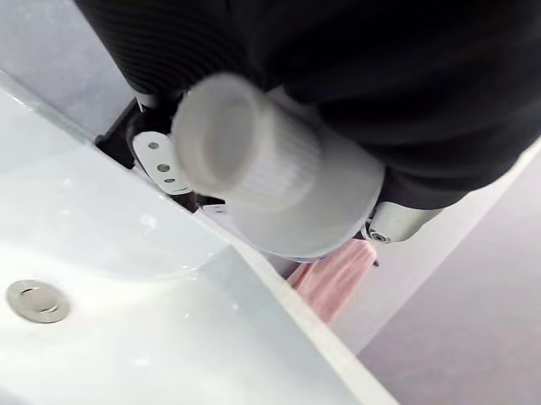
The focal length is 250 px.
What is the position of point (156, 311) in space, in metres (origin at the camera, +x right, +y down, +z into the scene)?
(-0.149, 0.125, 0.317)

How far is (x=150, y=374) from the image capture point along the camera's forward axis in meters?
0.24

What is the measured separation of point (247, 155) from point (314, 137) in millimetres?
20

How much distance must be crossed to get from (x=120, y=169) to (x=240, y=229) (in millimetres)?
264

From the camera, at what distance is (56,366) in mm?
191

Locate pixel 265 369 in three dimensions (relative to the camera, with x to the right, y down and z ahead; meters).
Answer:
(-0.014, 0.181, 0.292)

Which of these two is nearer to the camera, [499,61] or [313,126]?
[499,61]

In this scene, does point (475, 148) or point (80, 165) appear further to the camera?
point (80, 165)

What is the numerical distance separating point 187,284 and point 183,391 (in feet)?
0.51

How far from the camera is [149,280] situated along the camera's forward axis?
342 millimetres

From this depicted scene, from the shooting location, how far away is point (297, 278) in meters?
0.69

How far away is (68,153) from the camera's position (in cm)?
25.3

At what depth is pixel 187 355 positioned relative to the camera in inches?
10.93

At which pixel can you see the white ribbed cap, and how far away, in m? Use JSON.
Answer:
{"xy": [232, 143], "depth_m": 0.067}

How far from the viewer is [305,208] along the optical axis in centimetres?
7.6

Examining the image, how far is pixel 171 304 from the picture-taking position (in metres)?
0.34

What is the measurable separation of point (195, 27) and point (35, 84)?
0.38 m
